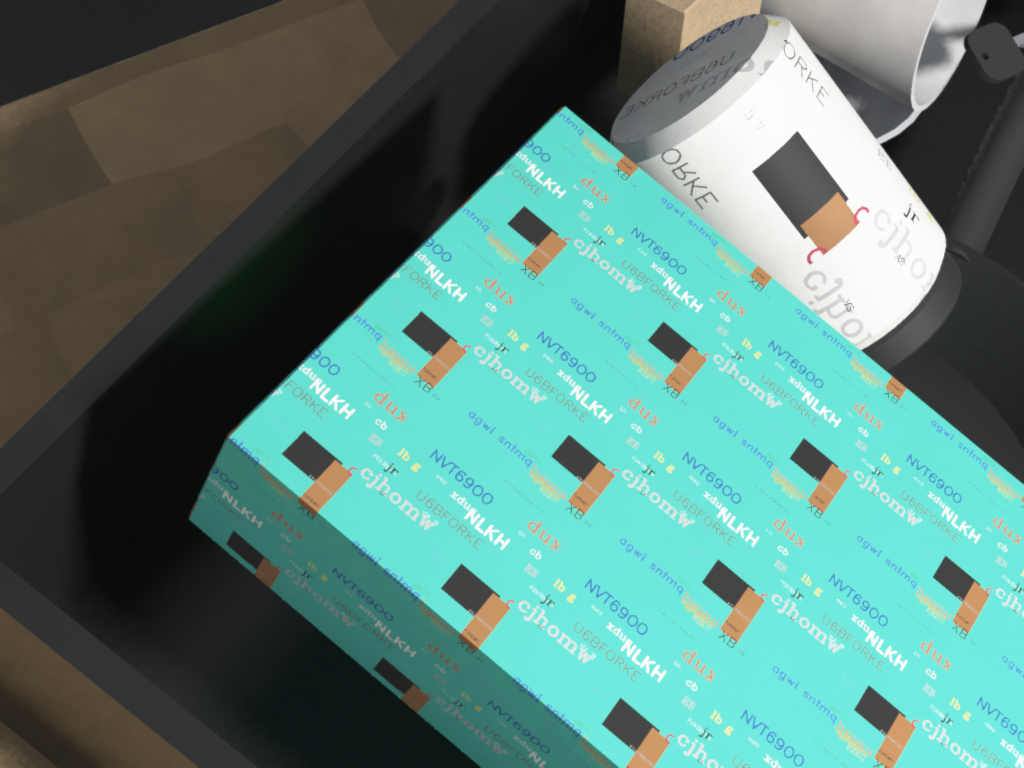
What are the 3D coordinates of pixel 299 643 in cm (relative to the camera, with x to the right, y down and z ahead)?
(-8.8, 10.7, 71.3)

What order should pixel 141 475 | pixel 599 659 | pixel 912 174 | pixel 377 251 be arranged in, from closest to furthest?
pixel 599 659
pixel 141 475
pixel 377 251
pixel 912 174

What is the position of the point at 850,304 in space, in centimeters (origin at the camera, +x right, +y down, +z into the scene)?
(13.2, -3.1, 67.5)

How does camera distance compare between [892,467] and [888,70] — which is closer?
[892,467]

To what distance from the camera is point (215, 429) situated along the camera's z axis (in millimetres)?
715

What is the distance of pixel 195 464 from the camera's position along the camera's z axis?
0.723m

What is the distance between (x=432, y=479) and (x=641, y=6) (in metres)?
0.323

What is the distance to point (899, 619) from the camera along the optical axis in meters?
0.560

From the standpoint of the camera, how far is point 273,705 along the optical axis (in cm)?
70.0

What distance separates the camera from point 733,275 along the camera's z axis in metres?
0.606

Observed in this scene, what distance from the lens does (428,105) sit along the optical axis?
2.219ft

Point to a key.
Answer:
[995,52]

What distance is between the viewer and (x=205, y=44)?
83.6cm

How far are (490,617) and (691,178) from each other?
0.724 ft

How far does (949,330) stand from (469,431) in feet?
1.048

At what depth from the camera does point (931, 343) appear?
0.779 meters

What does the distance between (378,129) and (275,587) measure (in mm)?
184

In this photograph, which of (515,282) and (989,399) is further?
(989,399)
